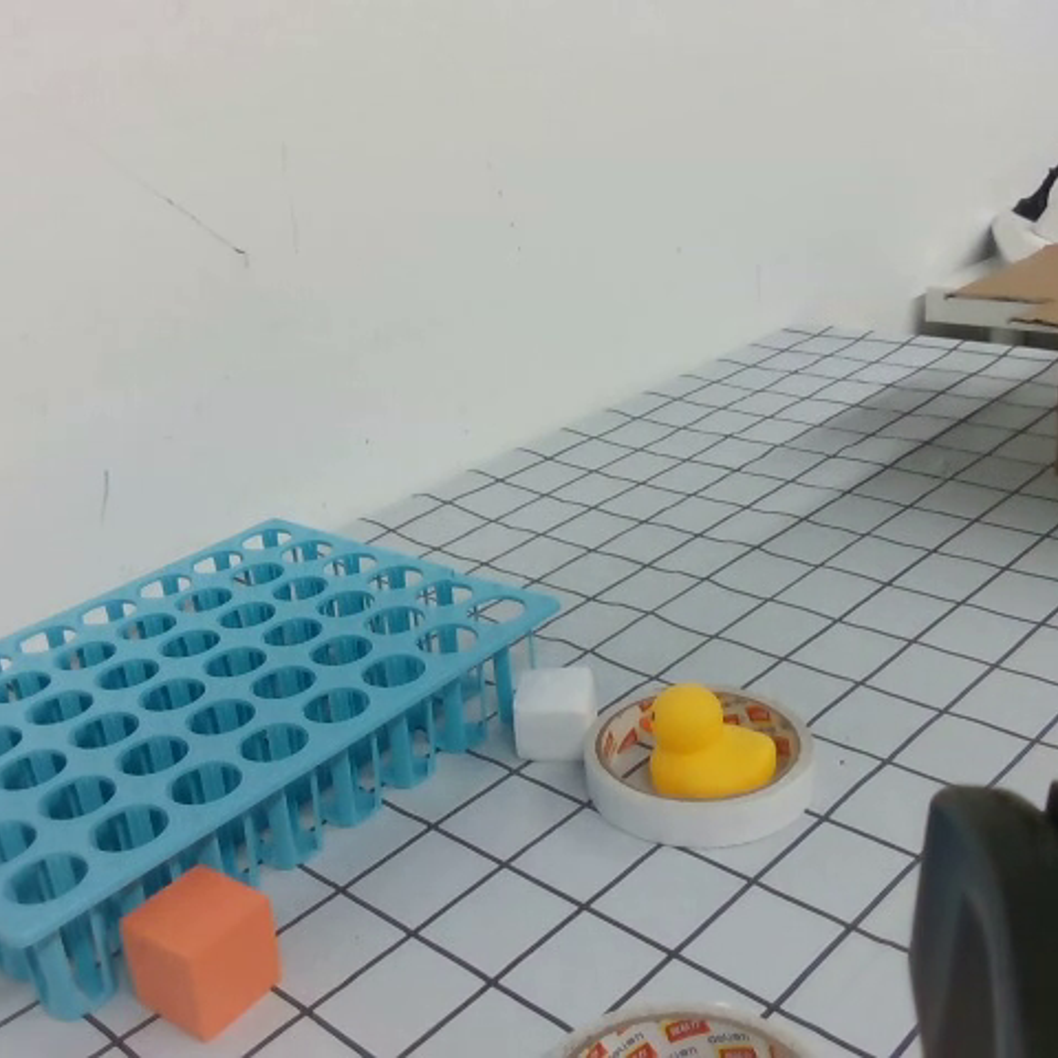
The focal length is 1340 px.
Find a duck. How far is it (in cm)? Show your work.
Pixel: (706, 759)
Endpoints: (655, 741), (772, 741)
Size in pixels = 772 - 655 = 117 px
Actual size ~ 4.6 cm
Depth = focal length * actual size / size in pixels = 1340 * 4.6 / 117 = 52.7 cm
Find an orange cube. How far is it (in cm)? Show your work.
Pixel: (201, 942)
Endpoints: (141, 1001), (263, 896)
Size in pixels = sqrt((263 - 141)**2 + (1001 - 896)**2) = 161 px
Actual size ~ 5.4 cm
Depth = focal length * actual size / size in pixels = 1340 * 5.4 / 161 = 44.9 cm
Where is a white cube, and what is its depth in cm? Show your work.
Pixel: (554, 710)
Endpoints: (555, 668), (555, 759)
Size in pixels = 759 - 668 = 91 px
Actual size ~ 3.9 cm
Depth = focal length * actual size / size in pixels = 1340 * 3.9 / 91 = 57.4 cm
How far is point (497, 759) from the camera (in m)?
0.582
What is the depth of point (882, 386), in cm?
101.8
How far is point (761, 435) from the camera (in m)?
0.941
